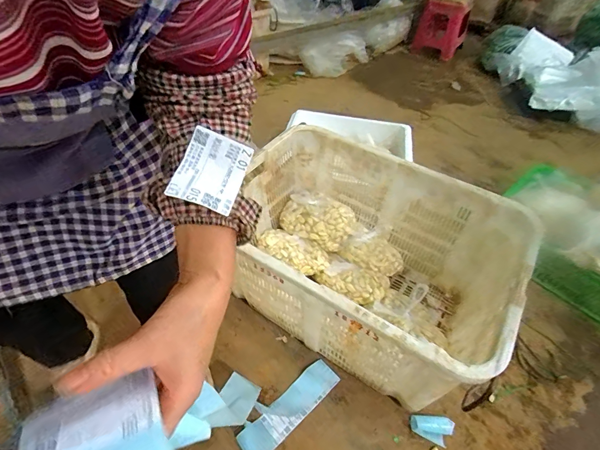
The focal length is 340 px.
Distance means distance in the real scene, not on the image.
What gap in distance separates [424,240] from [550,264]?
38.3 centimetres

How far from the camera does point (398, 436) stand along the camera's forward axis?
0.79 metres

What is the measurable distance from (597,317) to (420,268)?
486mm

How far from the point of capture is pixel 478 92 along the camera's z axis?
2438 mm

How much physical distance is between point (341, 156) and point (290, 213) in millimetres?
247

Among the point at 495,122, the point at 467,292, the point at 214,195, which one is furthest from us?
the point at 495,122

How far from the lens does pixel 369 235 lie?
1085 mm

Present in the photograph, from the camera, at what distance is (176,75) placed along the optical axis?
262 mm

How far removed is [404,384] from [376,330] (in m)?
0.20

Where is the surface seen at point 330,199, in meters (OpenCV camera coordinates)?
(0.098, -0.082, 1.106)

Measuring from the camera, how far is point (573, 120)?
1.71m

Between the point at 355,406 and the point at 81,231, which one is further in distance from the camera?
the point at 355,406

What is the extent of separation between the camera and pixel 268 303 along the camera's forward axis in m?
0.85

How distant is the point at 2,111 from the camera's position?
20.2 centimetres

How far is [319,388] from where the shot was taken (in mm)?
855

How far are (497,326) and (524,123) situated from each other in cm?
214.8

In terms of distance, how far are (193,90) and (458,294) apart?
0.96 metres

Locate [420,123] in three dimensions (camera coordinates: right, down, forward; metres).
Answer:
(0.744, -0.629, 2.101)

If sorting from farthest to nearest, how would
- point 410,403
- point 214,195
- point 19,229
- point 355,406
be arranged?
point 355,406 > point 410,403 > point 19,229 > point 214,195

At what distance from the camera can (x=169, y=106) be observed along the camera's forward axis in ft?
0.91

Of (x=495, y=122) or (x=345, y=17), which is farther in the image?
(x=345, y=17)

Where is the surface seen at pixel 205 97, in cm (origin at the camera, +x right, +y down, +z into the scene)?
(-7.6, -10.3, 27.4)

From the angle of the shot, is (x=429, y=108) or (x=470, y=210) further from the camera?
(x=429, y=108)
